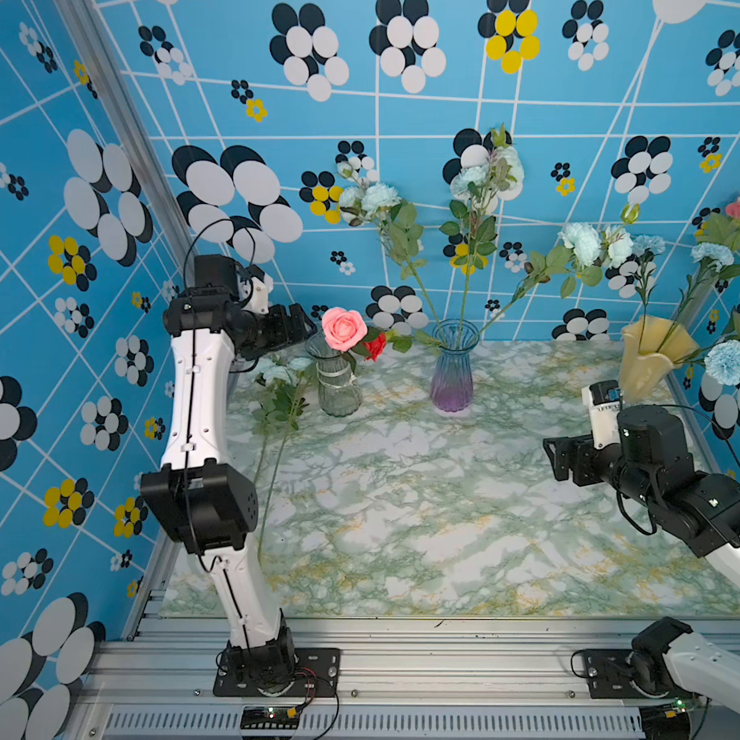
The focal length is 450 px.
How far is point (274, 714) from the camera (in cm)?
73.3
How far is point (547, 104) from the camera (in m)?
0.816
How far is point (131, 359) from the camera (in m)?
0.860
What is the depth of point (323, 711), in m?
0.724
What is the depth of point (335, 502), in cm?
95.1
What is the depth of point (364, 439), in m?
1.053
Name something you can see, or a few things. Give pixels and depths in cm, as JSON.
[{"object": "aluminium base rail", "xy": [401, 679], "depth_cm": 75.3}, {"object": "purple blue glass vase", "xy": [453, 378], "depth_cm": 107.7}, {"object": "yellow fluted glass vase", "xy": [650, 347], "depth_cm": 100.1}, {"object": "small green circuit board", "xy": [251, 718], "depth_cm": 73.2}, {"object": "red rose stem", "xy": [404, 343], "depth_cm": 88.4}, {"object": "white blue flower bunch", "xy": [583, 251], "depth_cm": 75.2}]
